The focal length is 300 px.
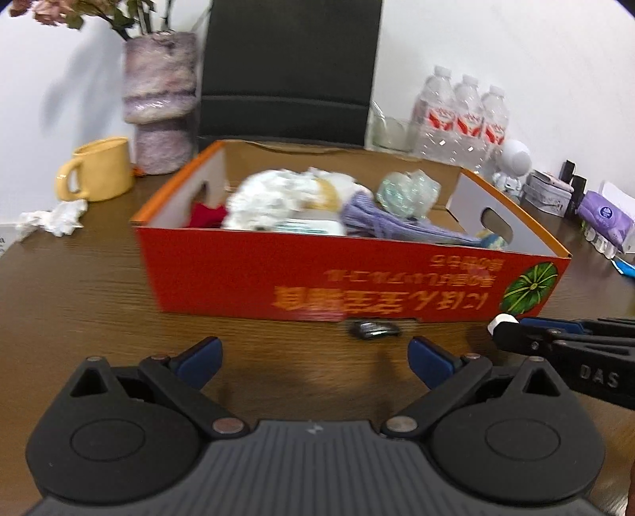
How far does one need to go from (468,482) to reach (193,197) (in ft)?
0.889

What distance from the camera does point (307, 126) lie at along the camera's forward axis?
0.402 meters

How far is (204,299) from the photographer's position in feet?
0.611

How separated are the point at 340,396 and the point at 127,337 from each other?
0.147 m

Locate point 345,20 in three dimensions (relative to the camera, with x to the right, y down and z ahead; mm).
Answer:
(40, -344, 309)

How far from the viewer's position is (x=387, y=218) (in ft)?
0.821

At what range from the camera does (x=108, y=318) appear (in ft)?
0.592

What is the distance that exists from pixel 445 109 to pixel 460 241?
325 mm

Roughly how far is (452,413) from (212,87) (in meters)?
0.460

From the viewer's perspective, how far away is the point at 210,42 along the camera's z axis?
1.047 ft

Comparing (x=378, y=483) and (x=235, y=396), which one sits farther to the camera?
(x=235, y=396)

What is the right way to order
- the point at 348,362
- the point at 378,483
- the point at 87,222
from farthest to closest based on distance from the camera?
the point at 87,222 > the point at 348,362 > the point at 378,483

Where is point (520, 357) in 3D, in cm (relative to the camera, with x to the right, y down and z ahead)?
(16.1, 7.2, 18.6)

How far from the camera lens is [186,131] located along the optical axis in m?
0.434

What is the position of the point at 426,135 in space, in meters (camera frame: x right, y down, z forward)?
(0.196, -0.232, 0.469)

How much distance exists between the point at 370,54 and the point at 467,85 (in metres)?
0.230

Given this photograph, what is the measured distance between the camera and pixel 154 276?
0.570 ft

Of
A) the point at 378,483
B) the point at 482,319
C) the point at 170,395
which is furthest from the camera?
the point at 482,319

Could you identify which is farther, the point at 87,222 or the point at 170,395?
the point at 87,222

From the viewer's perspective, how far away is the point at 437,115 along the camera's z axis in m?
0.443

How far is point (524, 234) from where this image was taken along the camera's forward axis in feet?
0.805

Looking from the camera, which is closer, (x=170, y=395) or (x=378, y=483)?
(x=378, y=483)

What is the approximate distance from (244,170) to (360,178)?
0.149 metres
